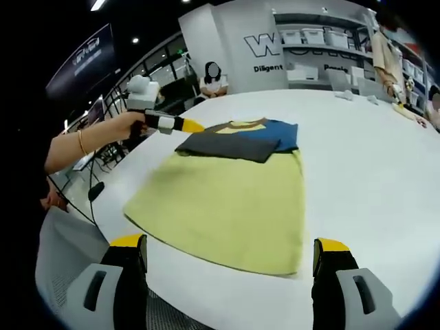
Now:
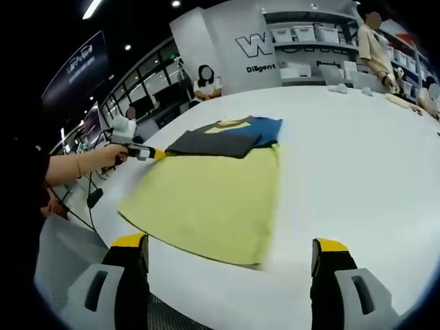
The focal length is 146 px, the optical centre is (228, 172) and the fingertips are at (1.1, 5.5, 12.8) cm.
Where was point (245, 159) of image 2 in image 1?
[265, 164]
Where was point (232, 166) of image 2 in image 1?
[252, 171]
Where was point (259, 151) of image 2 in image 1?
[280, 156]
